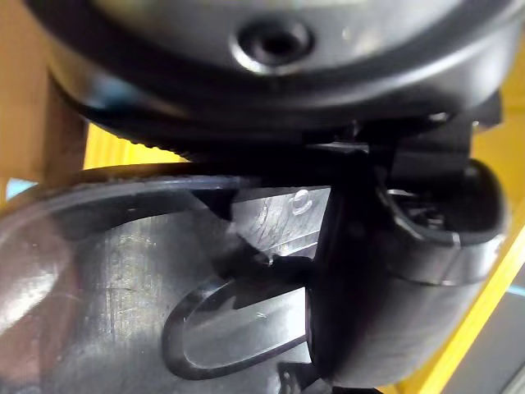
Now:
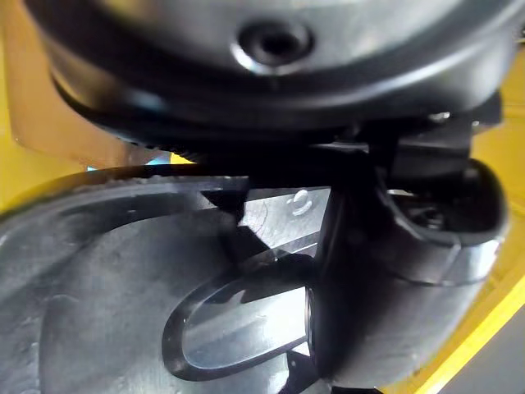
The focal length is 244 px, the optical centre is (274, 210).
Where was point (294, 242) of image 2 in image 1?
moved
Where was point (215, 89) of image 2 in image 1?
on the gripper
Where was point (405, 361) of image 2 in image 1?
on the gripper
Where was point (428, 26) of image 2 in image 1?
on the gripper
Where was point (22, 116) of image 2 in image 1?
out of view
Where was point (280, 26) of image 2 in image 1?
on the gripper
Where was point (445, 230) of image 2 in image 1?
on the gripper
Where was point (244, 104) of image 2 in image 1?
on the gripper
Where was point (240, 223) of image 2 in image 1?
moved
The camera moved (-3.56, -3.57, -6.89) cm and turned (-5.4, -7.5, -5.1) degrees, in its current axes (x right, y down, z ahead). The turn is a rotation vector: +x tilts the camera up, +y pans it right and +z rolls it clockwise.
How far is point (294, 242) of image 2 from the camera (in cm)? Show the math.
Same point in image 1: it moved, so can't triangulate
Estimated depth ~ 9.5 cm
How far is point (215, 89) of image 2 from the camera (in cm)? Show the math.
Same point in image 1: it moves with the camera, so can't triangulate
Estimated depth ~ 4.6 cm
